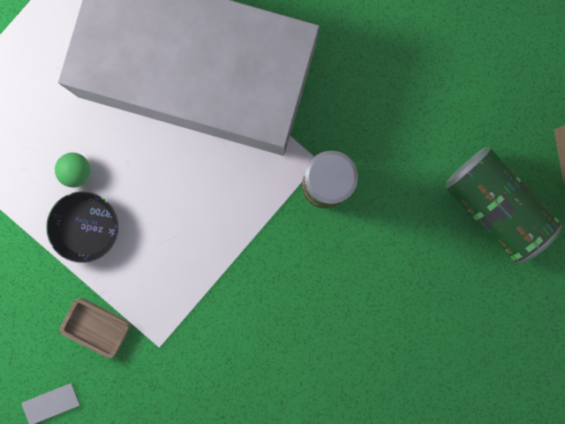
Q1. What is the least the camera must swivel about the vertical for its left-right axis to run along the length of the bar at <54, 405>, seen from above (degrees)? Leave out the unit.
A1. 22

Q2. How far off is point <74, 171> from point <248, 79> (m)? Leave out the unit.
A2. 0.222

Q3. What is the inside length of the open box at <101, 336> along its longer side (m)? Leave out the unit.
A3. 0.060

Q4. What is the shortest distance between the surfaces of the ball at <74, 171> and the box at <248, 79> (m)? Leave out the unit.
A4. 0.063

